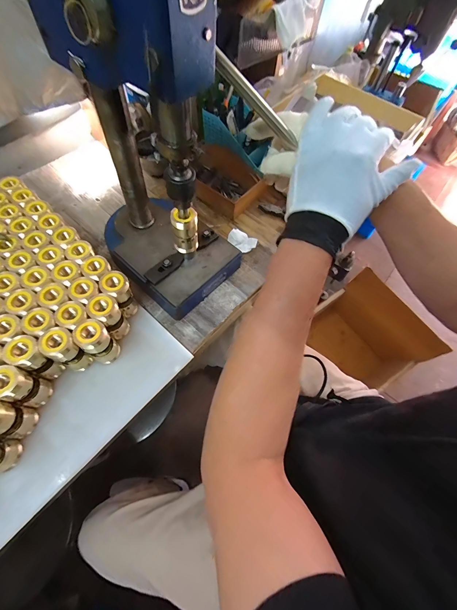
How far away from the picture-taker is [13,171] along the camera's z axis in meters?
0.643

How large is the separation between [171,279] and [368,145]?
1.104ft

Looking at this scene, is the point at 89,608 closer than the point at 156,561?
No

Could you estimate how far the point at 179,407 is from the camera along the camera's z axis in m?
1.087

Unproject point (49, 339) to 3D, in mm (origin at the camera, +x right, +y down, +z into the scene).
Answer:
(-240, 47, 362)

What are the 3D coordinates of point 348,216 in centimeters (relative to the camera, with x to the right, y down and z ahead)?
(12.3, -9.0, 27.5)

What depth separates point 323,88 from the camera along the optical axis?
0.771 meters

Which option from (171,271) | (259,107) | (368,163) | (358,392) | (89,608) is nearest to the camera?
(368,163)

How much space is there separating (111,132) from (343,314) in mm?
898

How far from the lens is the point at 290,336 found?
0.262 metres

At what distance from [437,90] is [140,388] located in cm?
161.1

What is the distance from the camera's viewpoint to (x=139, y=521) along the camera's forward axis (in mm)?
494

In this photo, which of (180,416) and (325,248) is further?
(180,416)

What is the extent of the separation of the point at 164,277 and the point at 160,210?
0.163 metres

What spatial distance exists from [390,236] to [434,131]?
8.076 feet

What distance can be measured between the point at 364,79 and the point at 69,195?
4.886ft

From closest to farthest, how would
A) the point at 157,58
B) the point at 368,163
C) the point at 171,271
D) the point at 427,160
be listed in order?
the point at 157,58, the point at 368,163, the point at 171,271, the point at 427,160

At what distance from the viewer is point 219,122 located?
0.579 metres

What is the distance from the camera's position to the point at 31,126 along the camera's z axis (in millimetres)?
604

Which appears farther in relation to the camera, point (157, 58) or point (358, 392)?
point (358, 392)

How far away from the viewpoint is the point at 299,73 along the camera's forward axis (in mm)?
1256

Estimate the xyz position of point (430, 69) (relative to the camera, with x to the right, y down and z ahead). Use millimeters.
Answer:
(1309, -1522, 1746)

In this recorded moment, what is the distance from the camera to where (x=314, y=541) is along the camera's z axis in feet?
0.646
